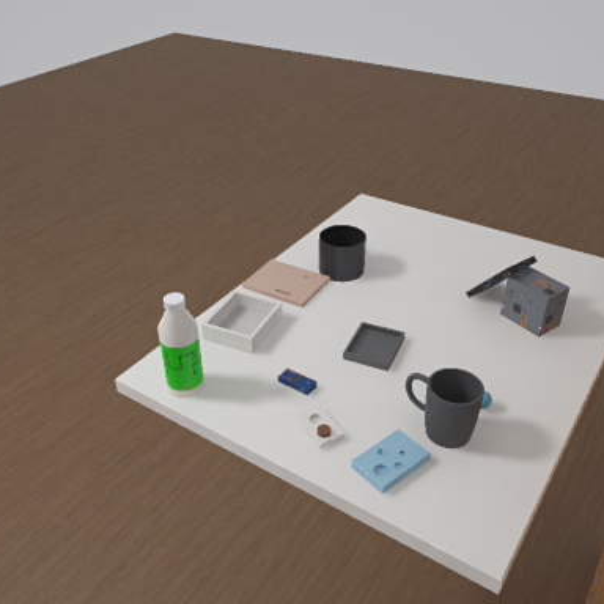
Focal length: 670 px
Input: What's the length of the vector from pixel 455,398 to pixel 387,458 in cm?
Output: 14.6 cm
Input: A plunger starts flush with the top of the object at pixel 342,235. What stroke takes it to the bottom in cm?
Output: 7.5 cm
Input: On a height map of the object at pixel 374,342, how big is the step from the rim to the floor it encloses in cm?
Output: 1.0 cm
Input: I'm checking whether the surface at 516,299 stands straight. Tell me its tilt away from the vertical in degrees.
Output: 0°
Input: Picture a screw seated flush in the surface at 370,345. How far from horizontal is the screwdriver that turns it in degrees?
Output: 90°
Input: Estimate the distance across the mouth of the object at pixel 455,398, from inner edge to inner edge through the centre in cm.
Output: 7.1 cm
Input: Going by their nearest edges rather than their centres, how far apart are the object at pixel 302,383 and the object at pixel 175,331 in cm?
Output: 11.9 cm
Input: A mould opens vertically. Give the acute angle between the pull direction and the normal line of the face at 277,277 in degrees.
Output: 0°
